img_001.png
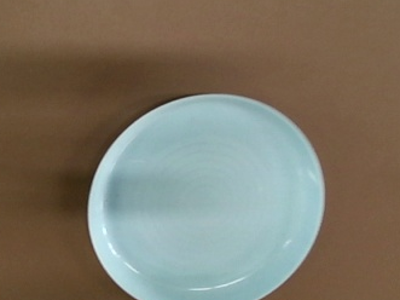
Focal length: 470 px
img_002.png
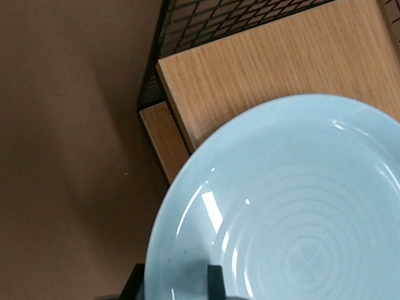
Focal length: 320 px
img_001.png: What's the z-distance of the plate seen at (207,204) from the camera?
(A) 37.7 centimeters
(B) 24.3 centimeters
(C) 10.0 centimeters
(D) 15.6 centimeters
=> A
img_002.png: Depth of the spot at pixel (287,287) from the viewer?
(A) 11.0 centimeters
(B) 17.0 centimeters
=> B
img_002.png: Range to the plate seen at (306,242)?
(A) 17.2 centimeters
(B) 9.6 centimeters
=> A
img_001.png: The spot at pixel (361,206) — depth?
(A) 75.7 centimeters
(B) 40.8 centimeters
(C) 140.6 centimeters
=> B
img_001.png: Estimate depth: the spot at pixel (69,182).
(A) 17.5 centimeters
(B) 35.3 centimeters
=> B
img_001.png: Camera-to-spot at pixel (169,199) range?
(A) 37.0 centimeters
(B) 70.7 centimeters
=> A
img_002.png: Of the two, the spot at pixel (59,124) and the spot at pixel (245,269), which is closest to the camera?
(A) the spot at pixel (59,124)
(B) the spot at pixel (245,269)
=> B
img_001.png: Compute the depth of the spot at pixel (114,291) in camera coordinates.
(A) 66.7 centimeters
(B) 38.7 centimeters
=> B
